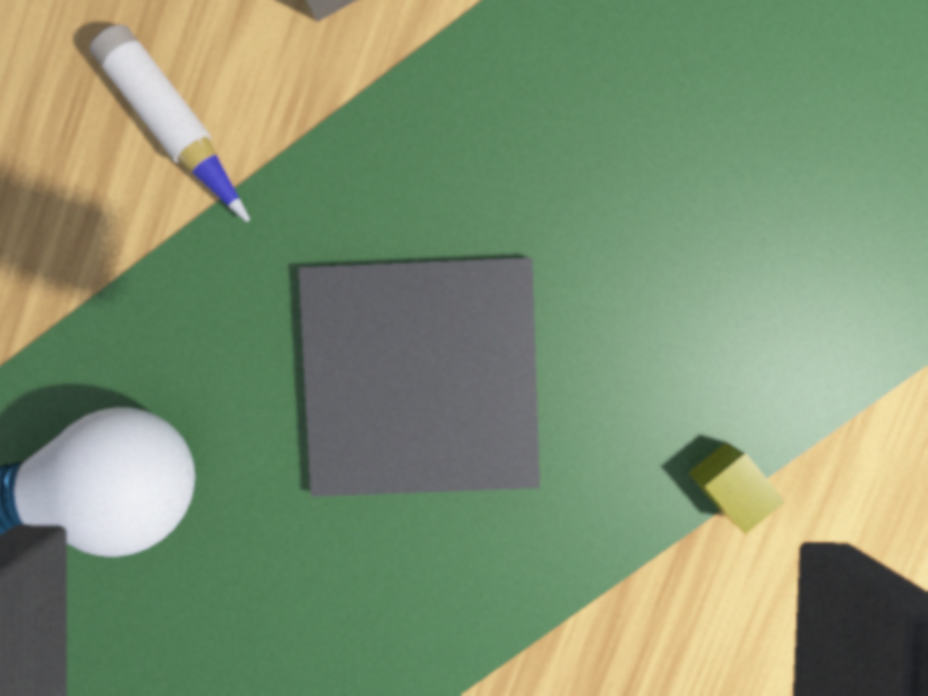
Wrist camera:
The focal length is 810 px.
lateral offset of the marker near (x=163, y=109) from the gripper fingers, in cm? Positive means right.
-9.5
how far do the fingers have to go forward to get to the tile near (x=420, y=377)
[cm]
20.2
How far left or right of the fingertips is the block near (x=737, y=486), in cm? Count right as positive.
+11.7
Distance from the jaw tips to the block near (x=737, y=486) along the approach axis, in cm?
18.8
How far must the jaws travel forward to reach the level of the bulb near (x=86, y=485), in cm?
15.9
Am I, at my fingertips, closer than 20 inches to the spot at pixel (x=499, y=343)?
Yes
